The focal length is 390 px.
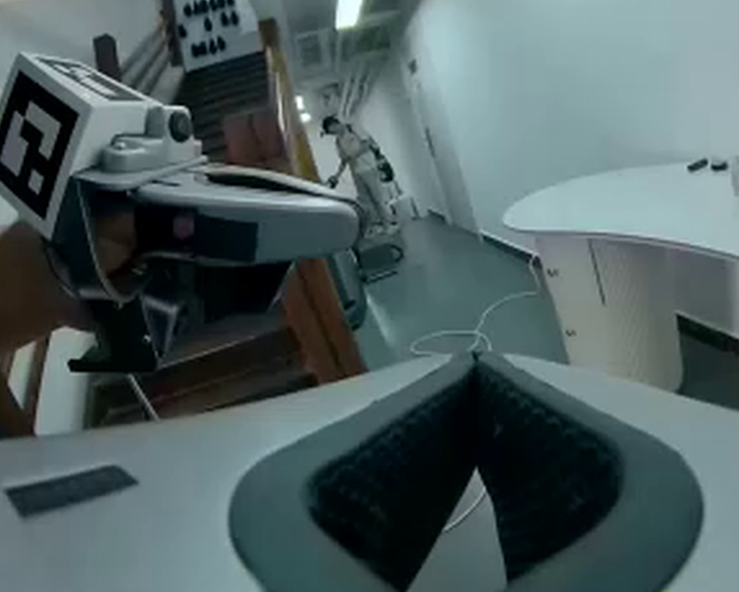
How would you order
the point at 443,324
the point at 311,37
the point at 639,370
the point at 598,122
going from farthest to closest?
the point at 311,37 → the point at 443,324 → the point at 598,122 → the point at 639,370

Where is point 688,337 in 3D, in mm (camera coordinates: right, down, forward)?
(1263, 258, 1303)

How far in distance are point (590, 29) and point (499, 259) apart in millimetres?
1975

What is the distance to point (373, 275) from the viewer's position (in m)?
3.504

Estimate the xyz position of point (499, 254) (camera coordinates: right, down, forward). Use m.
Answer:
(1.012, -0.297, 2.969)

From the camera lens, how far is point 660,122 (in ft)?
3.208

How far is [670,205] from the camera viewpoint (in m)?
0.735

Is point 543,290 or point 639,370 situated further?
point 543,290

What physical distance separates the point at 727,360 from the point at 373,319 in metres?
2.162

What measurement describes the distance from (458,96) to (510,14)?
1.101 m

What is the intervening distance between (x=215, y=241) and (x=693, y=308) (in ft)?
5.526

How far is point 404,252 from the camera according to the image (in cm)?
391.9

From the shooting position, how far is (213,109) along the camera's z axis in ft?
13.228

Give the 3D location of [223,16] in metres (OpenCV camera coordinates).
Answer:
(-2.249, -3.583, 4.529)

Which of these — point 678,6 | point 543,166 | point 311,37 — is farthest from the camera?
point 311,37

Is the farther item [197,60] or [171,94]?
[197,60]

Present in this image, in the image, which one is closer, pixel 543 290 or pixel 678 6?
pixel 678 6

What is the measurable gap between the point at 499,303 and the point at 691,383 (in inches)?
50.07

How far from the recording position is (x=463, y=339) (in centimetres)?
217.9

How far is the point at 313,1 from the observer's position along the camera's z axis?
2861 millimetres

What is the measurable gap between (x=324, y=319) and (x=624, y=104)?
51.67 inches

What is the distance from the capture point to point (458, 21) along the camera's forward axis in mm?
2078

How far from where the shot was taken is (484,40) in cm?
187.6
